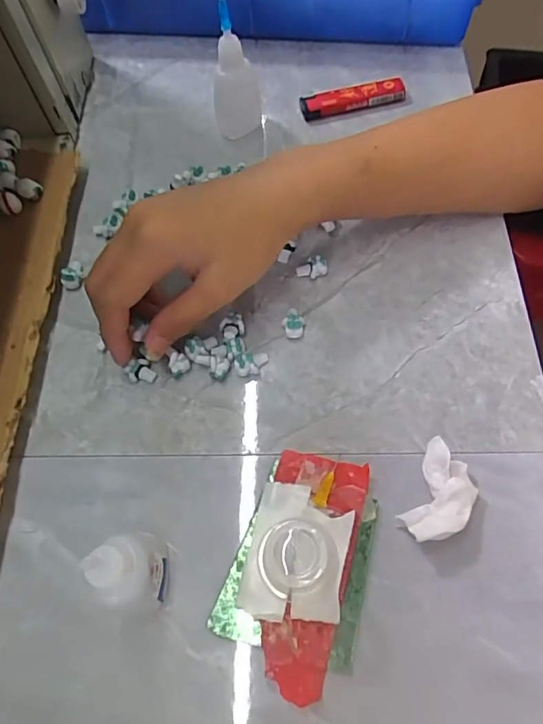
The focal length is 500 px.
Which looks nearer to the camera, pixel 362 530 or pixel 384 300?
pixel 362 530

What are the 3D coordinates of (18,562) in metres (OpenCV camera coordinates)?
(-0.129, 0.102, 0.254)

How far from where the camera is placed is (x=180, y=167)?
366mm

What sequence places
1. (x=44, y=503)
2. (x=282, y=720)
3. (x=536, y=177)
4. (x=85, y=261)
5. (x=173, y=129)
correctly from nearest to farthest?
(x=282, y=720) < (x=44, y=503) < (x=536, y=177) < (x=85, y=261) < (x=173, y=129)

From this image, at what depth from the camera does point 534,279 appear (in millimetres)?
623

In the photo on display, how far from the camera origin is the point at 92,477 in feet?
0.889

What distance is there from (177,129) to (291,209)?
0.174m

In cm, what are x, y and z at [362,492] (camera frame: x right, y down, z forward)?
(4.6, 6.7, 25.5)

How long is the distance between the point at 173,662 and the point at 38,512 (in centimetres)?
10.3

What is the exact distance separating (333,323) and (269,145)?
15.8cm

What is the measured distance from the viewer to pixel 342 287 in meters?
0.313

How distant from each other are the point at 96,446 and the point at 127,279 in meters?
0.099

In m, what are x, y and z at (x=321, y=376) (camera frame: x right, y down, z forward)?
(0.029, 0.009, 0.288)

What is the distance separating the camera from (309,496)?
255 mm

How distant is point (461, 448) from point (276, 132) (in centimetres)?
26.1

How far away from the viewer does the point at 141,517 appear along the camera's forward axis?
26.0cm

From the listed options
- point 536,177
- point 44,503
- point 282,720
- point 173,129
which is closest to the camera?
point 282,720

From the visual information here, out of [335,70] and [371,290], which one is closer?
[371,290]

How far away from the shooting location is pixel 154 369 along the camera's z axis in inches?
11.49

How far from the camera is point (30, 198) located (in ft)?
1.102

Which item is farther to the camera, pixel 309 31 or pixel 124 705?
pixel 309 31

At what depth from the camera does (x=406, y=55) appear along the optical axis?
16.07 inches
